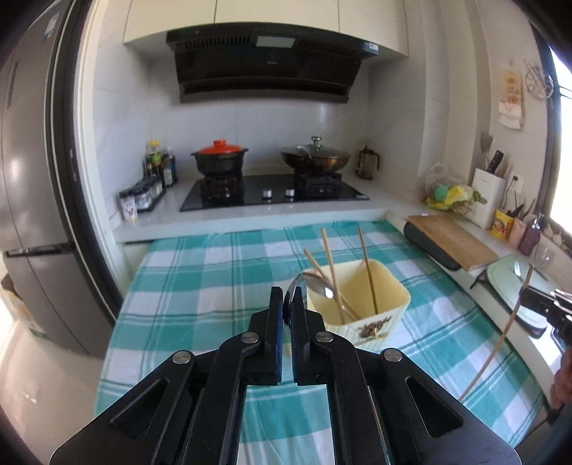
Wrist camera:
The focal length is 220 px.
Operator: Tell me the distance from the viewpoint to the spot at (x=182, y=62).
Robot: 0.675 m.
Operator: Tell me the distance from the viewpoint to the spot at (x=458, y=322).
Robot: 0.372 m.
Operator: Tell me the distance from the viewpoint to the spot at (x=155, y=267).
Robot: 0.543 m.
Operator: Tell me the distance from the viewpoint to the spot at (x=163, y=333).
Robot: 0.362 m.
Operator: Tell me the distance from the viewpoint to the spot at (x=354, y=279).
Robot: 0.392 m.
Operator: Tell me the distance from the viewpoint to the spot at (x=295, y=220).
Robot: 0.744 m.
